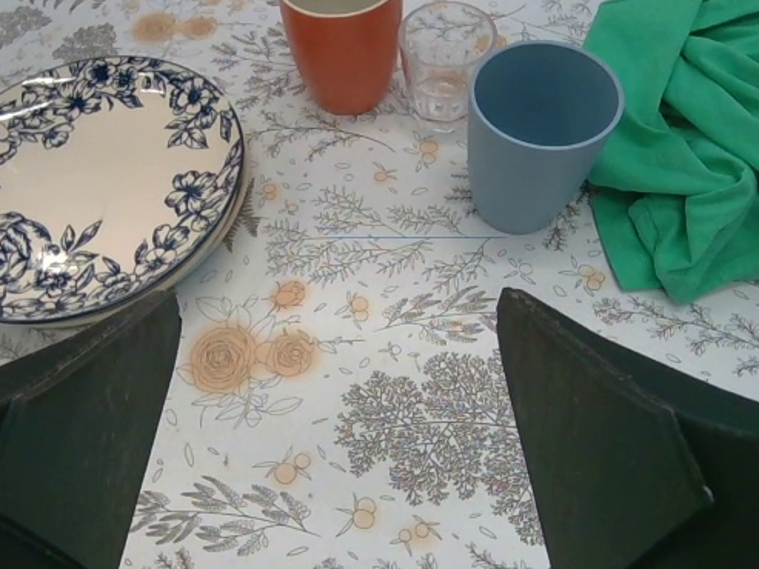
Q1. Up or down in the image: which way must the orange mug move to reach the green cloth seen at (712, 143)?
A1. down

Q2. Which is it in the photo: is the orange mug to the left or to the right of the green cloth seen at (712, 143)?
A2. left

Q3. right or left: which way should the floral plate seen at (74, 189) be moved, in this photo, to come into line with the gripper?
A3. right

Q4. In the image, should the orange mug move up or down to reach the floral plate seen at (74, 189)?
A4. down

